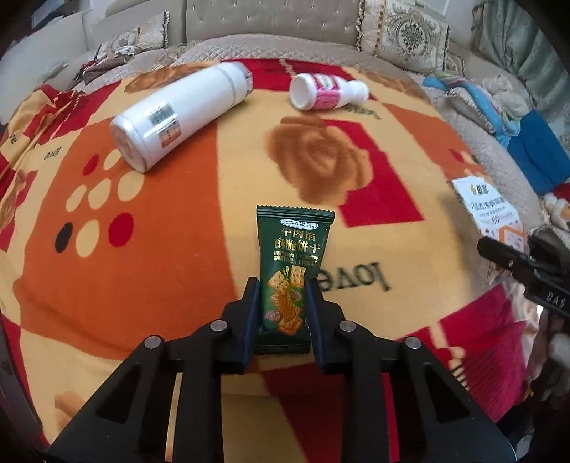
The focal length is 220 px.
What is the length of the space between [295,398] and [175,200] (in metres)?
0.168

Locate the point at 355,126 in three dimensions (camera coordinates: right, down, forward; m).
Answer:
(0.091, -0.132, 0.240)

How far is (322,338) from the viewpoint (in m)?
0.075

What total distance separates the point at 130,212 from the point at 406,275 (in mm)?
231

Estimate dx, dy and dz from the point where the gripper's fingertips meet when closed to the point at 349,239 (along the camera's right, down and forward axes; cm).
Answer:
(5.1, -3.0, 3.0)

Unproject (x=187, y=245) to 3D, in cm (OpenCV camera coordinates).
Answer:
(-6.7, 0.9, 14.6)

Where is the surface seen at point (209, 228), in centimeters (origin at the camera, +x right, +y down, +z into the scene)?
(-5.3, -0.3, 15.4)

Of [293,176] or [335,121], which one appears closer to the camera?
[293,176]

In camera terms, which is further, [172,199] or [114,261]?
[172,199]

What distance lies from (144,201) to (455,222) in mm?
305

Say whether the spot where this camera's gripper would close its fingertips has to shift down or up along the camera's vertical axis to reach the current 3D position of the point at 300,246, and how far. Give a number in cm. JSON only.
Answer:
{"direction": "up", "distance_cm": 2.7}

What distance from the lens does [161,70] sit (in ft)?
1.084

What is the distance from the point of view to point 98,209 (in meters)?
0.152

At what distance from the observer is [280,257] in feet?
0.396

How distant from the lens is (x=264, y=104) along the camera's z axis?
9.73 inches

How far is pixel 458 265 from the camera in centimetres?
15.6

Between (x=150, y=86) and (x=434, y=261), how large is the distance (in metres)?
0.498

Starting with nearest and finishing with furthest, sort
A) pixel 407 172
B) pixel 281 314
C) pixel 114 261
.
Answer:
1. pixel 281 314
2. pixel 114 261
3. pixel 407 172

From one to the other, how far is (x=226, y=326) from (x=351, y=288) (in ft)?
0.308

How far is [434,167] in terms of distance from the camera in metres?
0.222

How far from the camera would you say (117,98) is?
0.267 meters

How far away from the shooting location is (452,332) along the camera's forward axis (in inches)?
4.93

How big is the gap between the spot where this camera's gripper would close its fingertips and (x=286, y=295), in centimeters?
1.8

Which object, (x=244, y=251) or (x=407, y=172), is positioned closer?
(x=244, y=251)

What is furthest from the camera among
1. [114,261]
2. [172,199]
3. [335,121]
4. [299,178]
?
[335,121]

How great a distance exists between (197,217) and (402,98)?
437 millimetres

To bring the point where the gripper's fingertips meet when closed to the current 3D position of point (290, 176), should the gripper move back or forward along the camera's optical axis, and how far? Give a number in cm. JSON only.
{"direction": "forward", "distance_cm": 5.6}
